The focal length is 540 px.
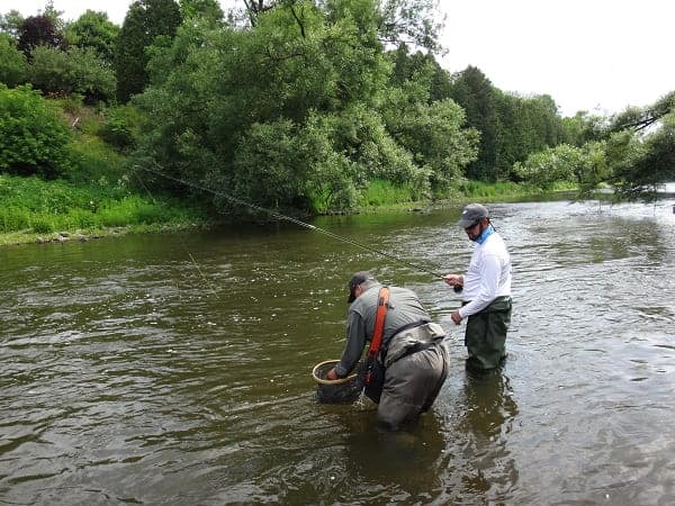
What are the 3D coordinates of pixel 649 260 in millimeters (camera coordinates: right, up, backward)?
(8738, -205, -14984)

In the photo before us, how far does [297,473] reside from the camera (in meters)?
4.82

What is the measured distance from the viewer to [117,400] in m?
6.55

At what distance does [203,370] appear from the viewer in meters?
7.47

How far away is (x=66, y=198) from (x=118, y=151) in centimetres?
1172

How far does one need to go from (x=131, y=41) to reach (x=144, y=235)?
25.4 meters

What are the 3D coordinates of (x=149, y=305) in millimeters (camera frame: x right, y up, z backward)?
(-3952, -1097, -11227)

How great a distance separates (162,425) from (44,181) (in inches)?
1021

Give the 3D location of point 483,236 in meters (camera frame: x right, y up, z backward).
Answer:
(1.72, 0.19, -6.33)

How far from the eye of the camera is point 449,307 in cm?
1040

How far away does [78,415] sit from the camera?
6156 millimetres

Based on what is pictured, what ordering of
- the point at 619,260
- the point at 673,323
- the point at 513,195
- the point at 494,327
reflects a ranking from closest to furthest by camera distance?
1. the point at 494,327
2. the point at 673,323
3. the point at 619,260
4. the point at 513,195

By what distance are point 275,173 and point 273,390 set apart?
1738 centimetres

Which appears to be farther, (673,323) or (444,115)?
(444,115)

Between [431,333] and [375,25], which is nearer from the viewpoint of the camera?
[431,333]

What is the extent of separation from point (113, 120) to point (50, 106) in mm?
6523

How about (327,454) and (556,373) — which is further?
(556,373)

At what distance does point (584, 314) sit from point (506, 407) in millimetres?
4537

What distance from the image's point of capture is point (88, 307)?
36.3 feet

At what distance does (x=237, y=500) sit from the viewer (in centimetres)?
444

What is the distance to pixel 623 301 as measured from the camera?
34.2 feet

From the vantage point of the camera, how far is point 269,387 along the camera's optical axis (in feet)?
22.3

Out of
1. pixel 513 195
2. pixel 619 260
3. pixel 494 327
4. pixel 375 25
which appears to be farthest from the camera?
pixel 513 195
